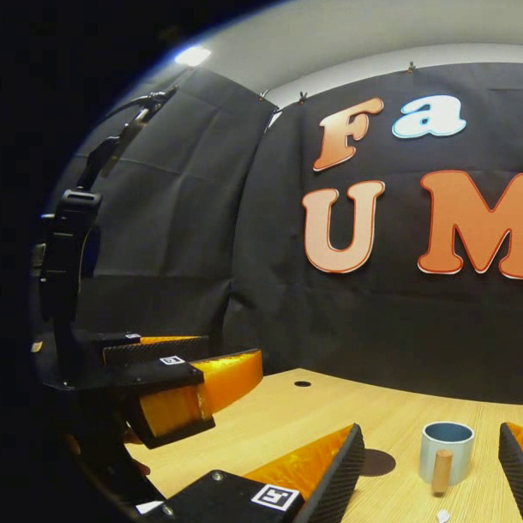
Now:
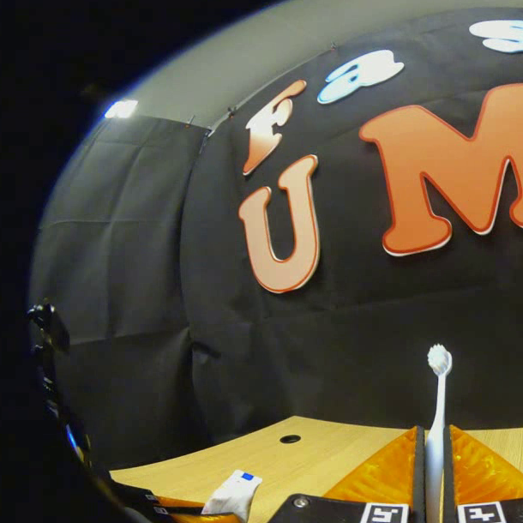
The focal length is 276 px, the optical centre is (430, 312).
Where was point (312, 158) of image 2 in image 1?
[381, 184]
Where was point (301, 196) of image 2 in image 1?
[366, 210]
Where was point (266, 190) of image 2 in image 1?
[333, 192]
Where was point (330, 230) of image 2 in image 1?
[381, 240]
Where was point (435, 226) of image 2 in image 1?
[453, 260]
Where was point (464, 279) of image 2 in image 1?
[460, 296]
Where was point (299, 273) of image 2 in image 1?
[349, 263]
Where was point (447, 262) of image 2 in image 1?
[453, 283]
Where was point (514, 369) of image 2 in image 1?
[475, 356]
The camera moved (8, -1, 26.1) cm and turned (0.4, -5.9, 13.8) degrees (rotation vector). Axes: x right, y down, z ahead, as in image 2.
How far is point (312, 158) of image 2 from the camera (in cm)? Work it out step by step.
Same point in image 1: (381, 184)
Lens distortion: too large to triangulate
Estimated depth ≈ 43.6 cm
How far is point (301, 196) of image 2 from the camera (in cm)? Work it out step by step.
Same point in image 1: (366, 210)
Lens distortion: too large to triangulate
Estimated depth ≈ 46.6 cm
